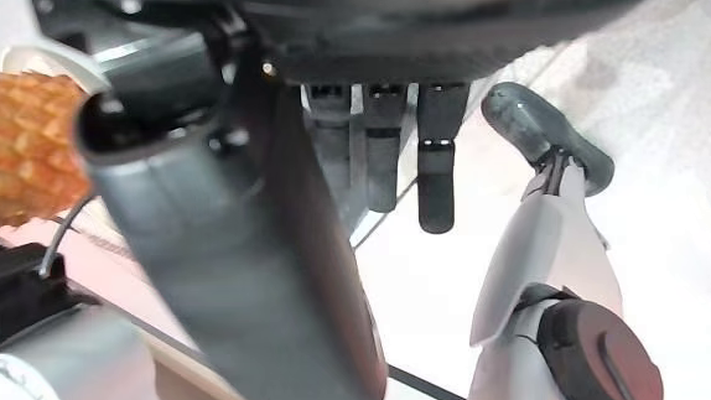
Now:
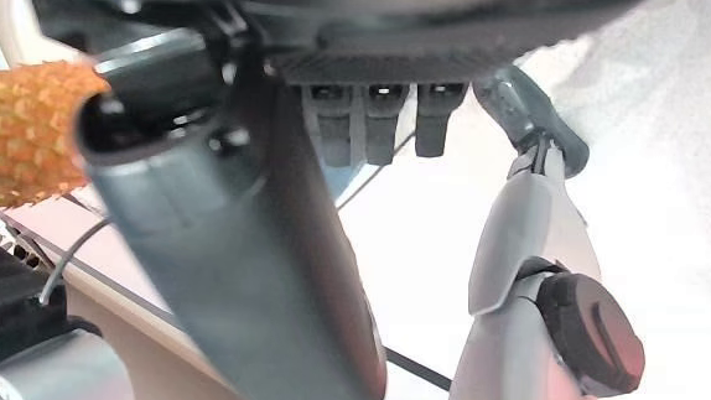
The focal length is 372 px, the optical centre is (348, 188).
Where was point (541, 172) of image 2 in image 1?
[555, 193]
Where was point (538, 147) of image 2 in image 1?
[553, 166]
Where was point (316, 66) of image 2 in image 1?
on the gripper
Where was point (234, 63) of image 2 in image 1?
on the gripper
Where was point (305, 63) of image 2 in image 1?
on the gripper
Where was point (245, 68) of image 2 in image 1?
on the gripper
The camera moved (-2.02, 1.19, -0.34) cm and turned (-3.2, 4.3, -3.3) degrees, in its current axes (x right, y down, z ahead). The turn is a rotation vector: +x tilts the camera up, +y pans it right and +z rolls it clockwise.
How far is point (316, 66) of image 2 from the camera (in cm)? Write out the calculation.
In image 1: it moves with the camera, so can't triangulate
Depth ≈ 6.3 cm
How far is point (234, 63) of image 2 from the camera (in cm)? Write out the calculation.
In image 1: it moves with the camera, so can't triangulate
Depth ≈ 5.2 cm
